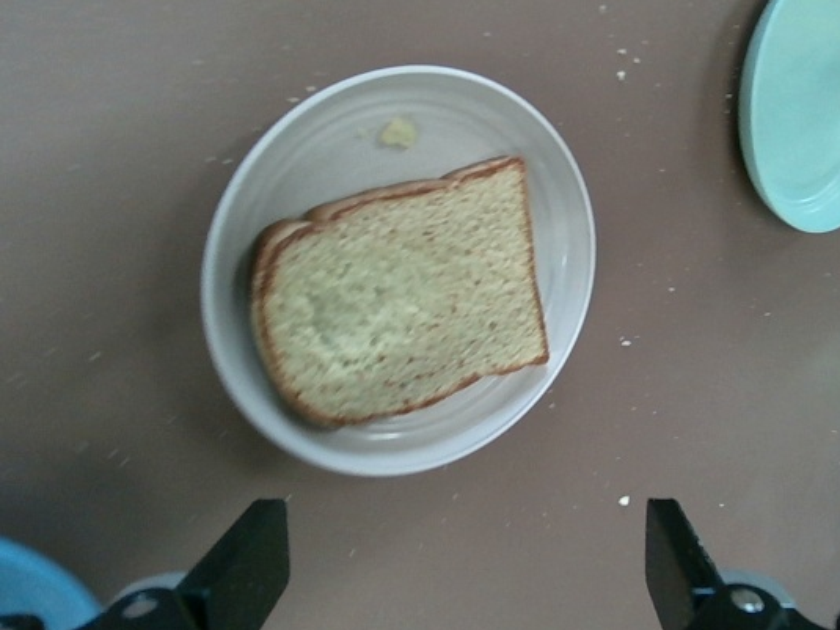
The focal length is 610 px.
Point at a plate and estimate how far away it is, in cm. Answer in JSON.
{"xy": [322, 153], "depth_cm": 26.9}
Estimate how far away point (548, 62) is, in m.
0.33
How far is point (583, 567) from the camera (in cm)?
43.8
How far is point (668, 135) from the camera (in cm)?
38.2
